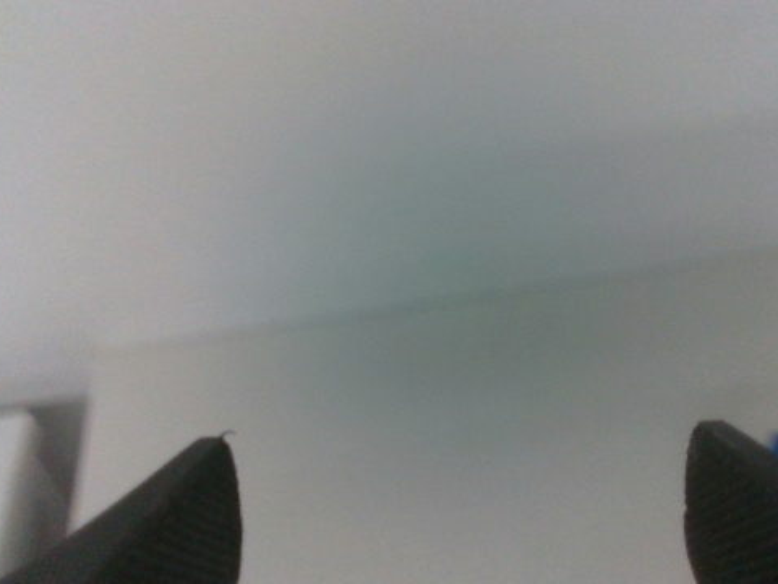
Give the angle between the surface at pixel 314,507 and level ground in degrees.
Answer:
Roughly 0°
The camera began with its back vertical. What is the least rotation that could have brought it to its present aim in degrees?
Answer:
Roughly 43°
